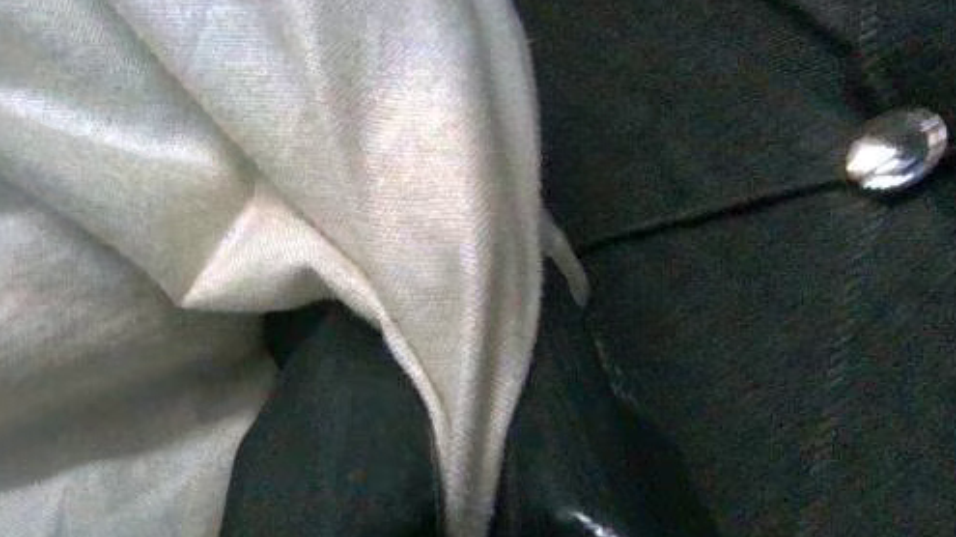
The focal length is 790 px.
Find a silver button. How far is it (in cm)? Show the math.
Location: (899, 147)
Opposite edges: (878, 116), (912, 185)
Size in the image = sqrt((912 - 878)**2 + (185 - 116)**2) = 77 px
Real size ~ 1.9 cm
Distance = focal length * real size / size in the image = 790 * 1.9 / 77 = 19.5 cm
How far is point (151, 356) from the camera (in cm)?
8.0
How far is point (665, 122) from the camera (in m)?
0.250
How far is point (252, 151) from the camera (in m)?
0.070
